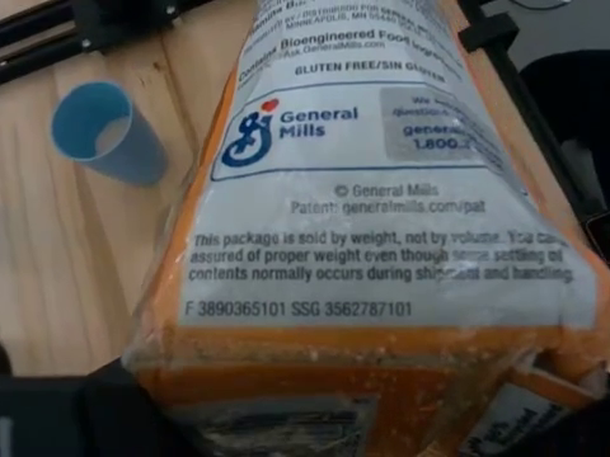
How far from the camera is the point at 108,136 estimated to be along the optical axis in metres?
0.404

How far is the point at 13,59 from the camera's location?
1.567 feet

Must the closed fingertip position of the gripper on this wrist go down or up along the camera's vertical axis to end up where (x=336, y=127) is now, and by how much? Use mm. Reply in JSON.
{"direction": "up", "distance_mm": 36}

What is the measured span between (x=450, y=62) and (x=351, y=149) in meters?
0.032

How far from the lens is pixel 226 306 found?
0.170ft

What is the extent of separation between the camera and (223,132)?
0.071 metres

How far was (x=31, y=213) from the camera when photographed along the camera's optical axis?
0.443m

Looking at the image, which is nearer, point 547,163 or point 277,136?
point 277,136

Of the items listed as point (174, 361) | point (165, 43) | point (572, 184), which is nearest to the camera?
point (174, 361)

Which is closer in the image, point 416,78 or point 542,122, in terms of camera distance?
point 416,78

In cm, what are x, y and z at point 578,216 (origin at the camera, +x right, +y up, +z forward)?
(25.0, 1.1, 37.8)

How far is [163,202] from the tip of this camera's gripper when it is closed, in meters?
0.361

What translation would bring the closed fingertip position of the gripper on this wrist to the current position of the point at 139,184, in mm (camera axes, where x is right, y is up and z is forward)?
(-184, 67, 323)

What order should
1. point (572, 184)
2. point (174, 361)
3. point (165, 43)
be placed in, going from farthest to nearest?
point (165, 43)
point (572, 184)
point (174, 361)

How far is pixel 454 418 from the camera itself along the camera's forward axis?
2.36 inches

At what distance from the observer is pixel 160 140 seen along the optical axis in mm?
448

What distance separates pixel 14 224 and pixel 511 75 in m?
0.553

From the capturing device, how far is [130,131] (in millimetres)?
358

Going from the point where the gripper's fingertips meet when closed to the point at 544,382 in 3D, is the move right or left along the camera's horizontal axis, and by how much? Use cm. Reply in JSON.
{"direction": "right", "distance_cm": 2.5}

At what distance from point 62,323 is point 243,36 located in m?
0.367

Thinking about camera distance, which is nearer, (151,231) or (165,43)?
(151,231)

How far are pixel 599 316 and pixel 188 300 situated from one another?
0.168 ft

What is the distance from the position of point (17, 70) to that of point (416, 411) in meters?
0.594

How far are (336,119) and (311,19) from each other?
0.096 ft

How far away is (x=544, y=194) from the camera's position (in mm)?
395

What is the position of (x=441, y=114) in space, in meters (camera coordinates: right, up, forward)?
(0.021, 0.018, 0.065)

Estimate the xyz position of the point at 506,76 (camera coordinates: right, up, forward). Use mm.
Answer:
(208, 157, 427)
